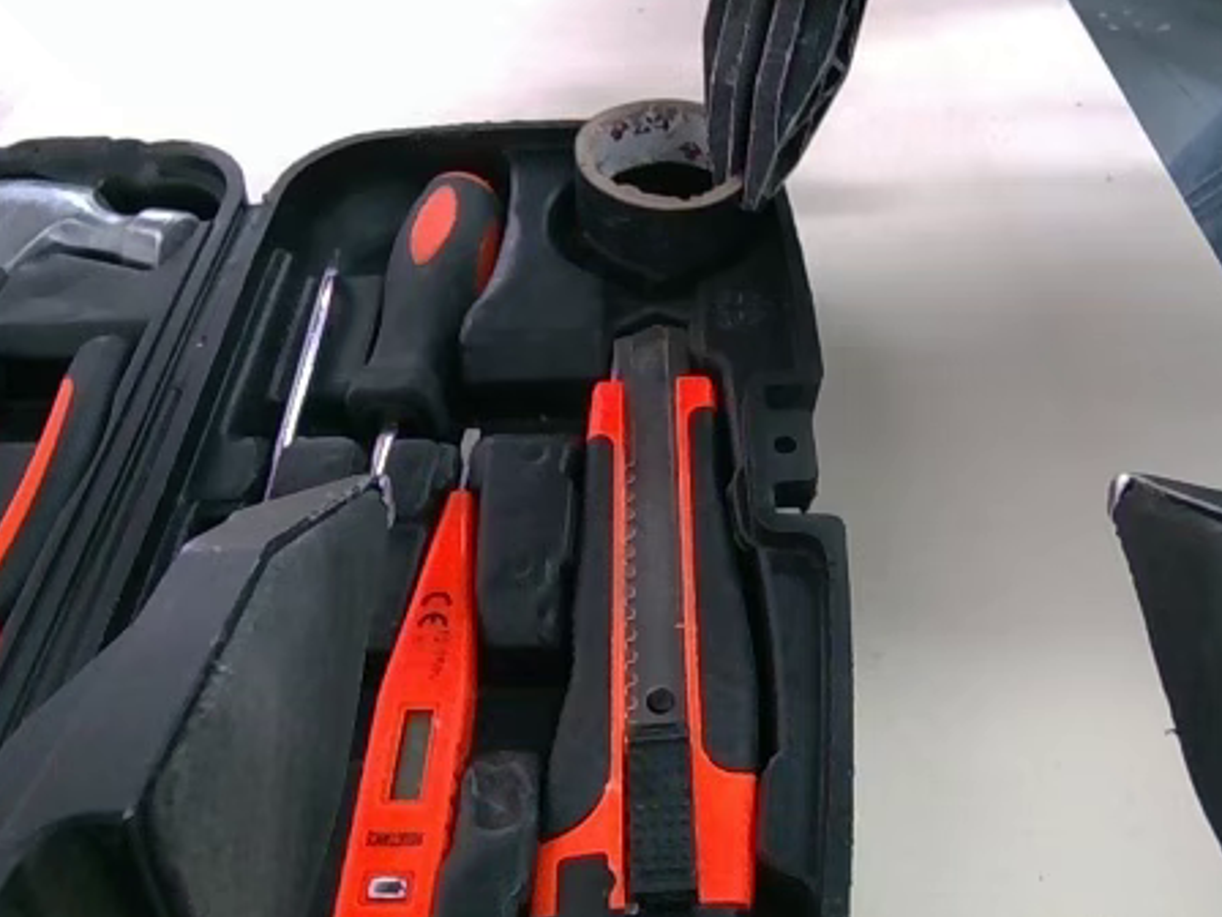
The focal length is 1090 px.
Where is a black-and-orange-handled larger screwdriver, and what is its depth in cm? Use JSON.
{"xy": [642, 904], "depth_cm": 17.5}
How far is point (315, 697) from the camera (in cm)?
8.1
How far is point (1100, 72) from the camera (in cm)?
36.4
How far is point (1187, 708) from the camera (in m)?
0.089
